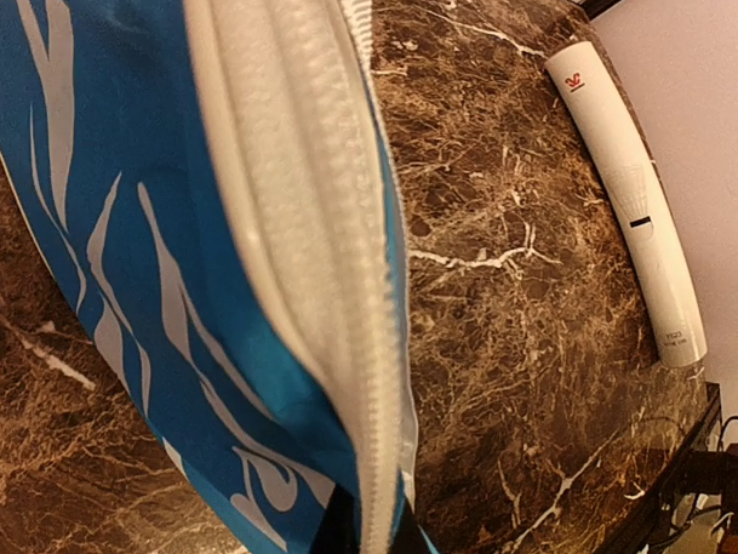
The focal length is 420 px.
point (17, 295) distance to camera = 169 mm
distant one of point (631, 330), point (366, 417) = Point (631, 330)
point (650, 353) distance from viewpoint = 423 mm
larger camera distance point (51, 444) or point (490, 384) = Point (490, 384)
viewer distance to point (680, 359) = 388 mm
